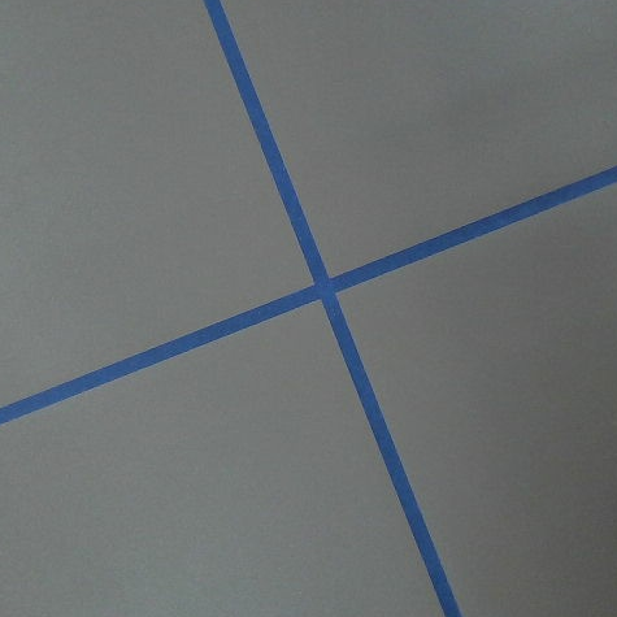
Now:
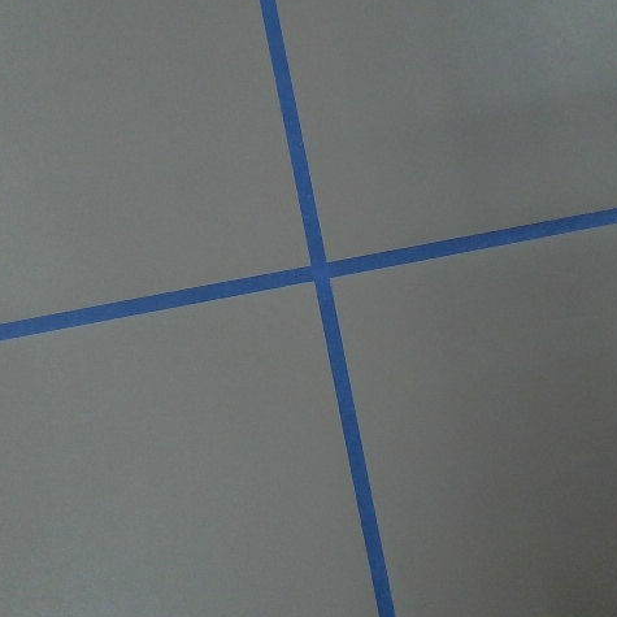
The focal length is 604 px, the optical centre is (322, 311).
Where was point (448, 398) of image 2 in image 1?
[472, 388]
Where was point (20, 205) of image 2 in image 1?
[31, 280]
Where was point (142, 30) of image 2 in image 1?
[112, 91]
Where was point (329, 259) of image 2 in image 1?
[331, 275]
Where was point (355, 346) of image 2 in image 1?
[371, 354]
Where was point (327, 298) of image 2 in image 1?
[336, 313]
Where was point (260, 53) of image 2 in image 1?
[228, 90]
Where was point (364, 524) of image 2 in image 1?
[412, 525]
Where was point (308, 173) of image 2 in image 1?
[295, 196]
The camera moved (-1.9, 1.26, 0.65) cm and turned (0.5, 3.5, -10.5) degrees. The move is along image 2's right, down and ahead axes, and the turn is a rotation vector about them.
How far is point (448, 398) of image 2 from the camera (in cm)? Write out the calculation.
Same point in image 1: (472, 388)
Lens distortion: small
Without the rotation = (472, 388) rotated by (-0.5, -3.5, 10.5) degrees = (417, 415)
Parallax in x = 417 - 448 = -31 px
Pixels from centre = 417 - 322 = 95 px
Depth = (focal length · move right - pixels from centre · move ahead) / parallax = (604 · (-1.9) - 95 · 0.65) / (-31) = (-1147.6 - 61.75) / (-31) = -1209.35 / (-31) = 39.0 cm
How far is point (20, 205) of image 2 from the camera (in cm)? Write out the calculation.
Same point in image 1: (31, 280)
Lens distortion: small
Without the rotation = (31, 280) rotated by (-0.5, -3.5, 10.5) degrees = (-5, 227)
Parallax in x = -5 - 20 = -25 px
Pixels from centre = -5 - 322 = -327 px
Depth = (focal length · move right - pixels from centre · move ahead) / parallax = (604 · (-1.9) - (-327) · 0.65) / (-25) = (-1147.6 - (-212.55)) / (-25) = -935.05 / (-25) = 37.4 cm
